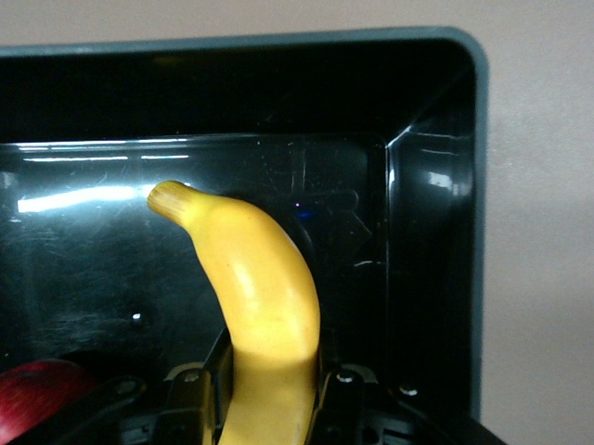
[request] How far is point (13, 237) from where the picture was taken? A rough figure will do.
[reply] About 22 centimeters from the camera.
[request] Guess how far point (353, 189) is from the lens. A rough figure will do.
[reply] The depth is 21 centimeters.
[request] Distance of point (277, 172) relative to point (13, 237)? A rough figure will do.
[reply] That's roughly 17 centimeters.
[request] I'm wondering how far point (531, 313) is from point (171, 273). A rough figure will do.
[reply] About 21 centimeters apart.
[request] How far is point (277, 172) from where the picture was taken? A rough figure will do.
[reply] That's 21 centimeters.
